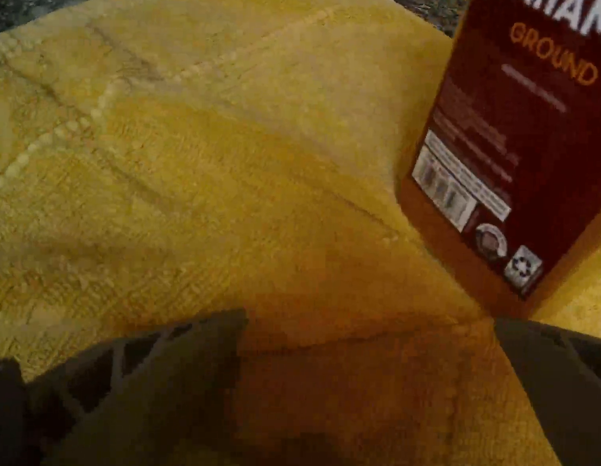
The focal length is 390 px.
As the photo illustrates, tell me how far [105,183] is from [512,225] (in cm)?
14.3

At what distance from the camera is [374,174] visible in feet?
0.550

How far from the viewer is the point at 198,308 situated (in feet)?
0.412

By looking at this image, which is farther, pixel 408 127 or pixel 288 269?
pixel 408 127

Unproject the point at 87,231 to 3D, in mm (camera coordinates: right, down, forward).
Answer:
(-74, 0, 135)

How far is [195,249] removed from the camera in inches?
5.39

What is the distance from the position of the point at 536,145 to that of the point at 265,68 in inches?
5.82

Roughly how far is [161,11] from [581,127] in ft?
0.744

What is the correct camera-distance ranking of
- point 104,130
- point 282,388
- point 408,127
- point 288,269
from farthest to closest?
point 408,127 → point 104,130 → point 288,269 → point 282,388

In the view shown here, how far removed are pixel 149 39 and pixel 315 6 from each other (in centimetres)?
11.0

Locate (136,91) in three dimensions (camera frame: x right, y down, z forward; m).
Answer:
(-0.076, -0.064, 0.176)

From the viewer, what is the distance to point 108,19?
0.206 meters

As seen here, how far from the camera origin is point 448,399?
0.389 ft

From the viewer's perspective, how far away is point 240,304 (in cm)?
12.8

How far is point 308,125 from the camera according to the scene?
0.180m

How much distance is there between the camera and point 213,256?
0.446ft

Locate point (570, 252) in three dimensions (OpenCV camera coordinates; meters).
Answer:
(0.072, 0.006, 0.091)

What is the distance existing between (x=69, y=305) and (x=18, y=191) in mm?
54

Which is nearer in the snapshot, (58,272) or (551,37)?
(551,37)

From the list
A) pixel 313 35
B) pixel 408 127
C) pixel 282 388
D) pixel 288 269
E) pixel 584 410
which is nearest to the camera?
pixel 584 410

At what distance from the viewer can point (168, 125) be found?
167 millimetres

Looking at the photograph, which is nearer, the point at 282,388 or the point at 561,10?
the point at 561,10

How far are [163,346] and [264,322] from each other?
0.136ft
